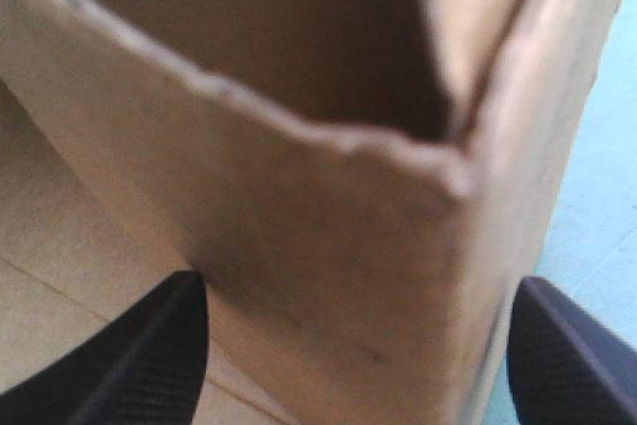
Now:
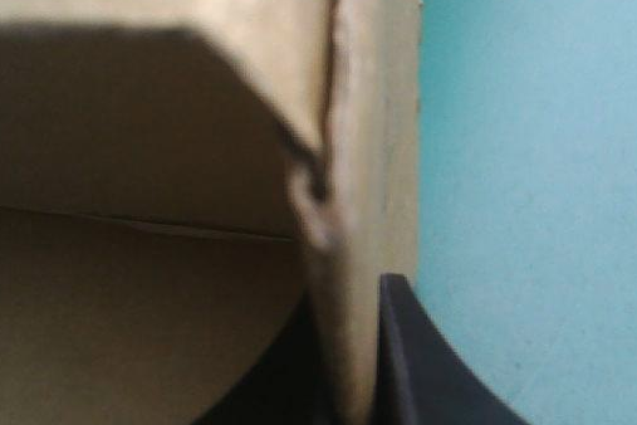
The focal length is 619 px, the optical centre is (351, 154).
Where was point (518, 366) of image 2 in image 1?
[635, 207]
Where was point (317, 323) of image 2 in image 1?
on the gripper
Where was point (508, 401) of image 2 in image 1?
[623, 236]
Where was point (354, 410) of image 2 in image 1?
on the gripper
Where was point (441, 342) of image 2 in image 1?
on the gripper
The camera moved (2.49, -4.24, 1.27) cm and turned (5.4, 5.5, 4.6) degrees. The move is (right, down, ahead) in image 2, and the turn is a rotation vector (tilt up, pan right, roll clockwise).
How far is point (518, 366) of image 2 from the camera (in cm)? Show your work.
Same point in image 1: (635, 207)
Lens distortion: small
Corrected for the turn = (635, 207) rotated by (-5.4, -5.5, -4.6) degrees = (574, 243)
Parallax in y = 243 - 366 = -123 px
Pixels from centre = 243 - 154 = 89 px
Depth = (focal length * move down - pixels from centre * move ahead) / parallax = (619 * (-4.24) - 89 * 1.27) / (-123) = (-2624.56 - 113.03) / (-123) = -2737.59 / (-123) = 22.3 cm
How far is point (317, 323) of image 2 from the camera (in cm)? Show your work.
Same point in image 1: it moves with the camera, so can't triangulate
Estimated depth: about 9.4 cm
